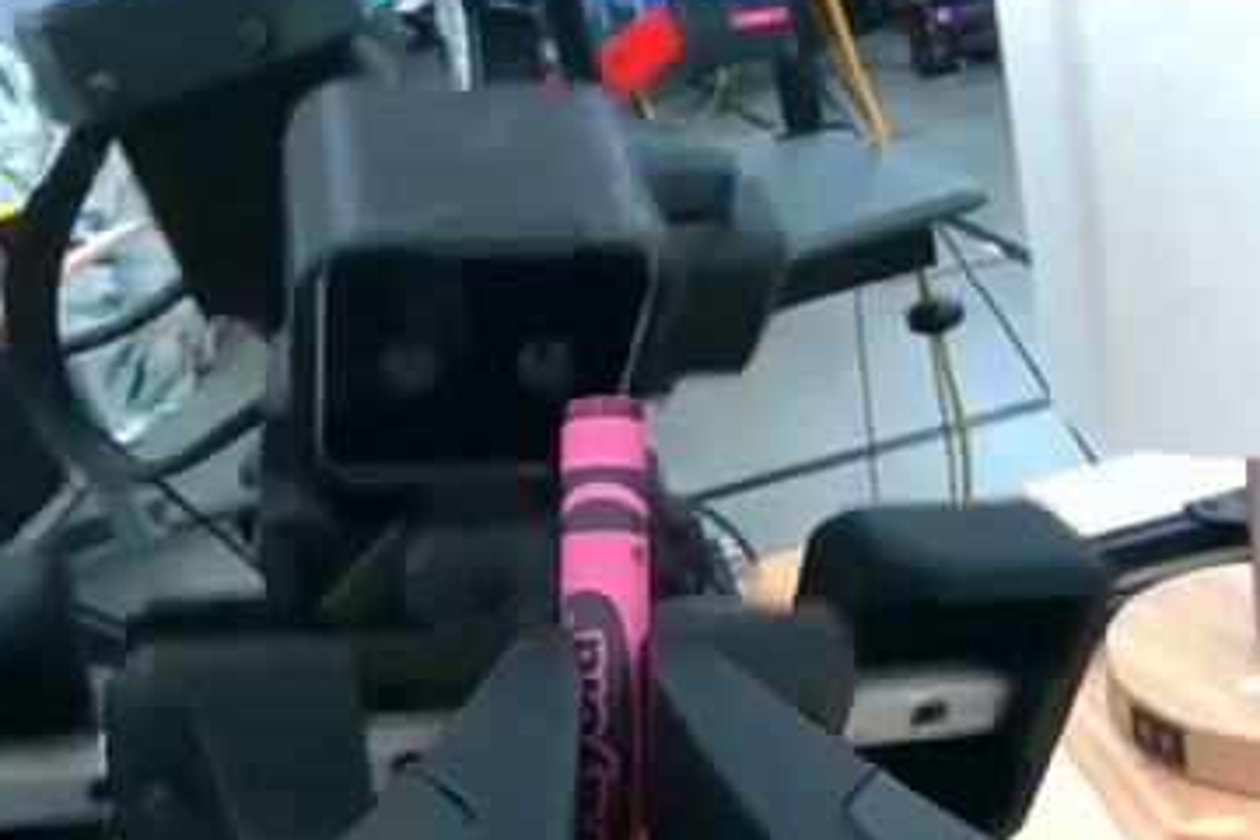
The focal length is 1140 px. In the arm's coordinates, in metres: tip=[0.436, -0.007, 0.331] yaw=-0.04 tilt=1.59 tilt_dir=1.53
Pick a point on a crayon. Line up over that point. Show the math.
Crayon: pixel (603, 554)
Going straight down, the gripper lands at: (616, 670)
Offset right in the image ≈ 0.002 m
Offset up in the image ≈ -0.003 m
Image right, in the arm's axes = (cos(yaw), sin(yaw)) = (cos(-0.04), sin(-0.04)) = (0.999, -0.040)
Image up, in the arm's axes = (-sin(yaw), cos(yaw)) = (0.040, 0.999)
Move = offset right * image right + offset up * image up = 0.002 * (0.999, -0.040) + (-0.003) * (0.040, 0.999) = (0.002, -0.003) m
New position = tip + move = (0.436, -0.007) + (0.002, -0.003) = (0.438, -0.010) m
Length of the move = sqrt(0.002^2 + (-0.003)^2) = 0.004 m
Lined up already (within 0.02 m)? 0.004 < 0.02, so yes
